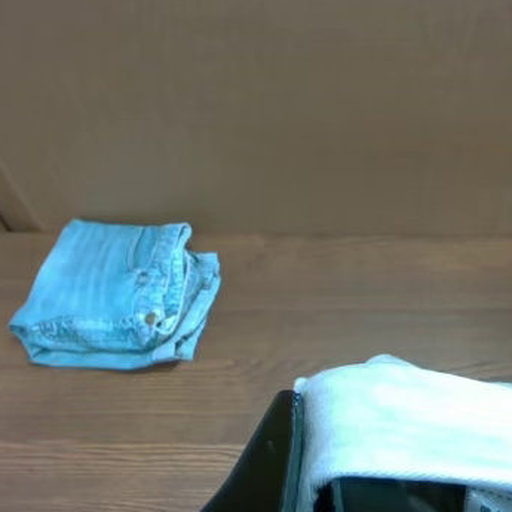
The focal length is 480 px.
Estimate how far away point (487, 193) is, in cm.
79.0
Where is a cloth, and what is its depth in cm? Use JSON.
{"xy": [112, 313], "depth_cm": 70.2}
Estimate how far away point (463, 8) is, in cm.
54.8
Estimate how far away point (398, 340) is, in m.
0.725
